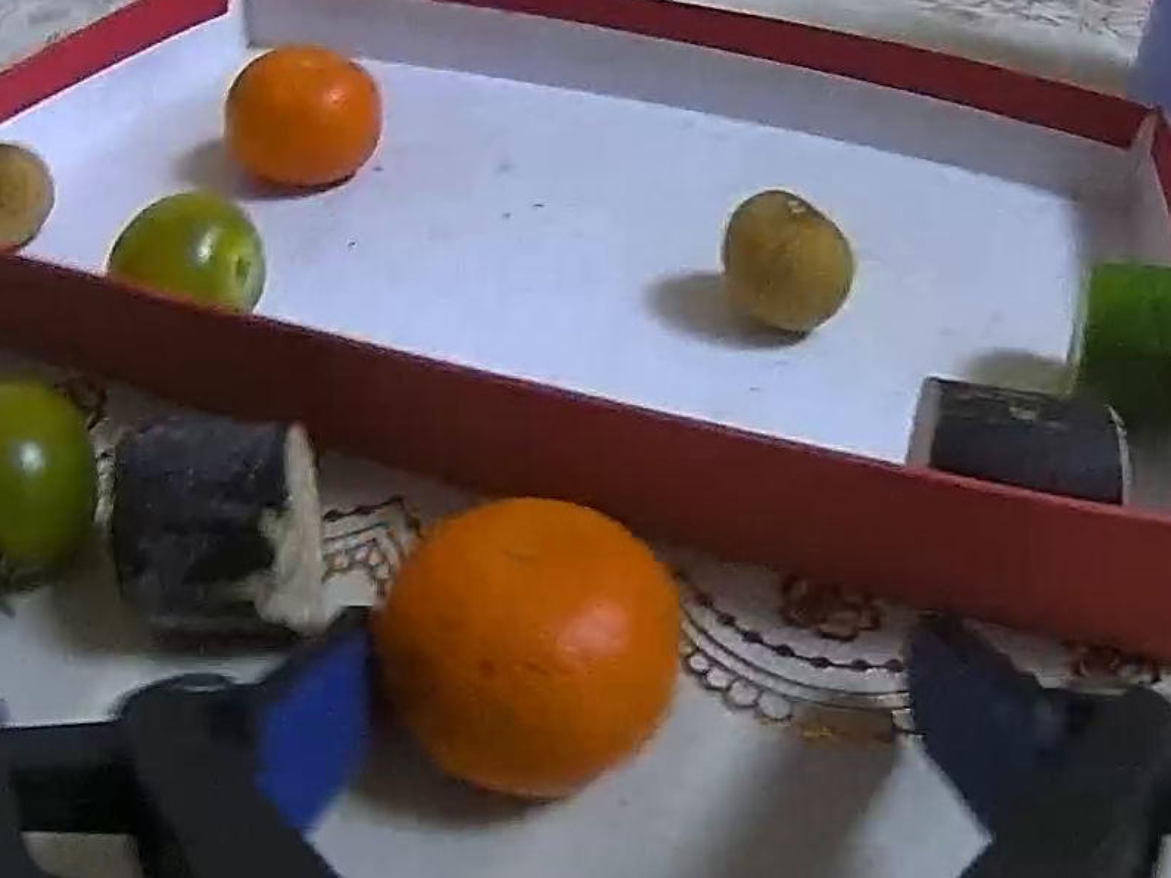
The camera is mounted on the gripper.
Query: please estimate depth for the orange at pixel (528, 629)
Result: 12.1 cm
Query: what is distance of the shallow red-rimmed white tray to the camera
Result: 24.6 cm
Query: How wide does the orange at pixel (528, 629) measure?
Result: 3.6 cm
Query: distance from the orange at pixel (528, 629) to the shallow red-rimmed white tray at pixel (503, 311)?
Result: 13.3 cm
